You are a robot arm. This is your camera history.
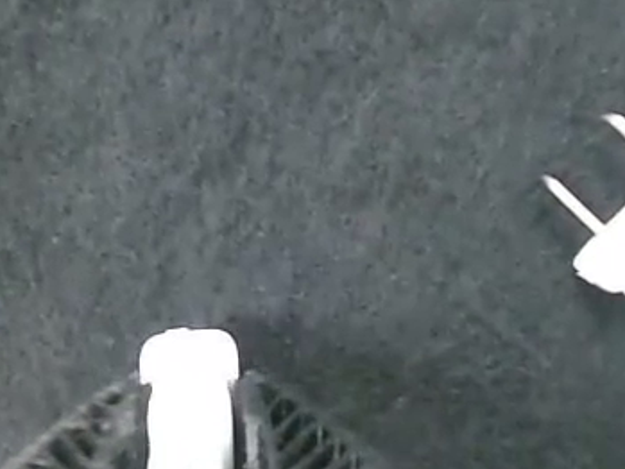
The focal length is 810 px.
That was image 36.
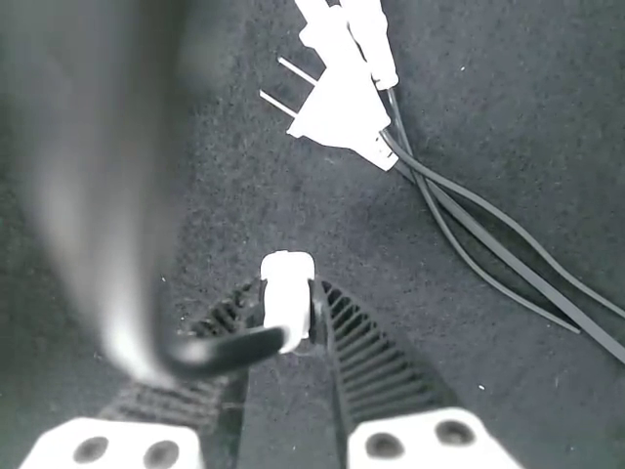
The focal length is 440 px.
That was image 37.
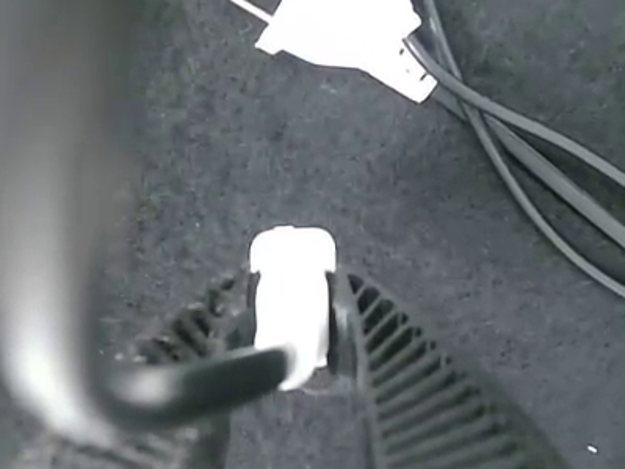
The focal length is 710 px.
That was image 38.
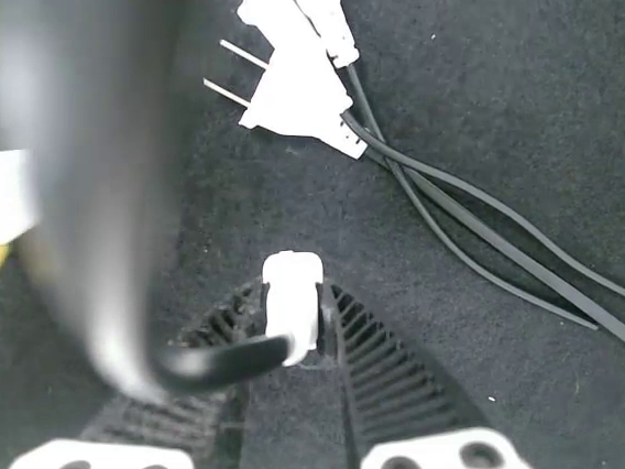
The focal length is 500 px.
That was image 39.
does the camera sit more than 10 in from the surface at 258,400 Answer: no
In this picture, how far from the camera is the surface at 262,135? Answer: about 6.3 in
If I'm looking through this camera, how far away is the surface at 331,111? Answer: about 5.9 in
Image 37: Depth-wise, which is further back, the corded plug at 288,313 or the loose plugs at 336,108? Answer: the loose plugs
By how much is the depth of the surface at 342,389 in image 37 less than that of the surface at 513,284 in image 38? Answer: 3.5 in
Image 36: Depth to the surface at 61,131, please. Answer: about 5.1 in
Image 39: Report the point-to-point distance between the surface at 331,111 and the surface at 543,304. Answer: about 4.0 in
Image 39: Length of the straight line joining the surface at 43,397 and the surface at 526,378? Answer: about 7.1 in
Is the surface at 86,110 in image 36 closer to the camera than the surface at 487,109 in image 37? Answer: yes
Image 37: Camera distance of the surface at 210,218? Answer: about 6.7 in
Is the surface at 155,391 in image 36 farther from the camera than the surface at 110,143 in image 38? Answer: no
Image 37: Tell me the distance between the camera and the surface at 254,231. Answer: about 6.7 in
